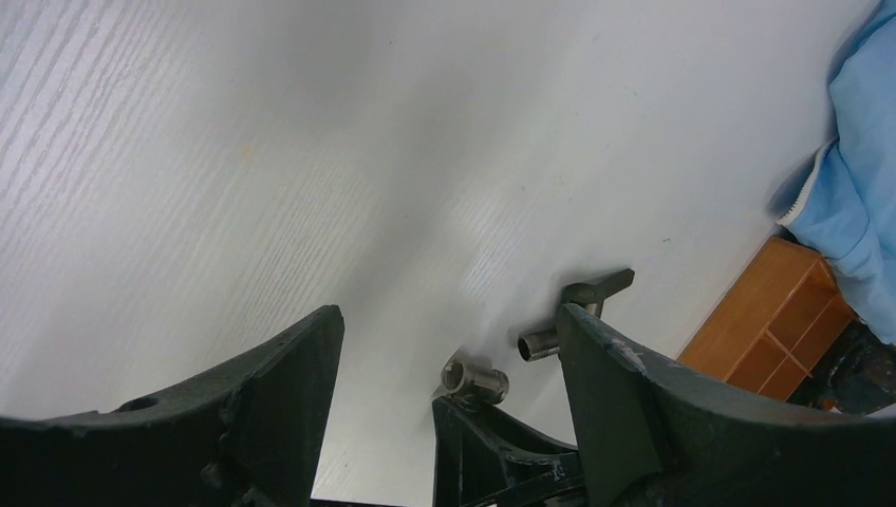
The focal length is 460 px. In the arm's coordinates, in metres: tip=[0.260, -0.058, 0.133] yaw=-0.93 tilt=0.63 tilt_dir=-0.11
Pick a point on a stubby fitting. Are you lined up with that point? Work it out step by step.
Stubby fitting: pixel (477, 385)
Spot straight below the gripper: (350, 204)
Error right in the picture ≈ 0.070 m
Error up in the picture ≈ -0.138 m
Picture right, in the arm's axes = (cos(yaw), sin(yaw)) = (cos(-0.93), sin(-0.93)) = (0.598, -0.802)
Picture up, in the arm's axes = (-sin(yaw), cos(yaw)) = (0.802, 0.598)
Move = error right * picture right + error up * picture up = 0.070 * (0.598, -0.802) + (-0.138) * (0.802, 0.598) = (-0.069, -0.139) m
New position = tip + move = (0.260, -0.058) + (-0.069, -0.139) = (0.191, -0.197) m
Distance to move = sqrt((-0.069)^2 + (-0.139)^2) = 0.155 m
Lined up (within 0.02 m)? 0.155 >= 0.02, so no
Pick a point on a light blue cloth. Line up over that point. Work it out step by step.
Light blue cloth: pixel (841, 217)
Spot straight below the gripper: (350, 204)
Error right in the picture ≈ 0.423 m
Error up in the picture ≈ -0.062 m
Picture right, in the arm's axes = (cos(yaw), sin(yaw)) = (cos(-0.93), sin(-0.93)) = (0.598, -0.802)
Picture up, in the arm's axes = (-sin(yaw), cos(yaw)) = (0.802, 0.598)
Move = error right * picture right + error up * picture up = 0.423 * (0.598, -0.802) + (-0.062) * (0.802, 0.598) = (0.203, -0.376) m
New position = tip + move = (0.260, -0.058) + (0.203, -0.376) = (0.463, -0.434) m
Distance to move = sqrt(0.203^2 + (-0.376)^2) = 0.427 m
Lined up before moving (within 0.02 m)? 0.427 >= 0.02, so no
